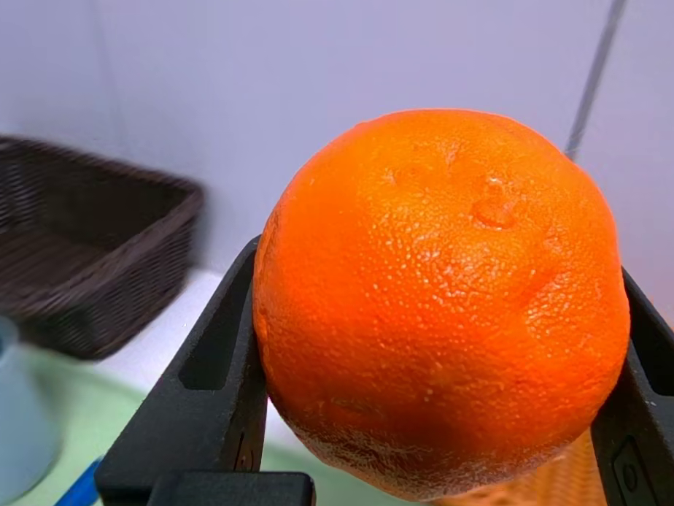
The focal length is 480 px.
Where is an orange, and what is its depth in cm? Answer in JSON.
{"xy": [443, 299], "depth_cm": 6.9}
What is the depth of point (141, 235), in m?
0.40
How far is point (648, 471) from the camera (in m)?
0.08
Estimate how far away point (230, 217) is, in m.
0.47
